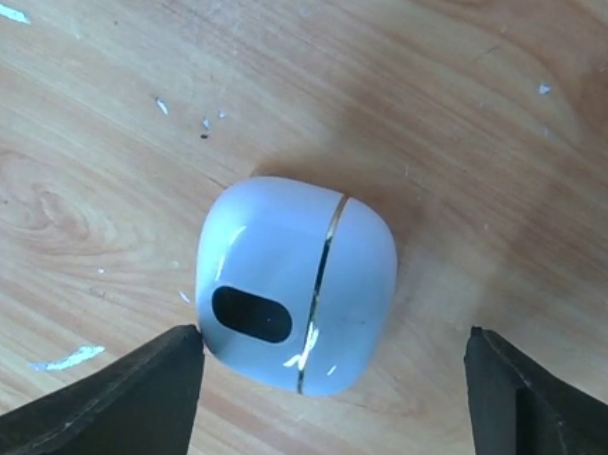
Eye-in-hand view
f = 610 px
In this image, the depth of the white charging case near column 296, row 243 is roughly 4.9 inches.
A grasp on the white charging case near column 296, row 243 requires a jaw opening of about 1.7 inches.
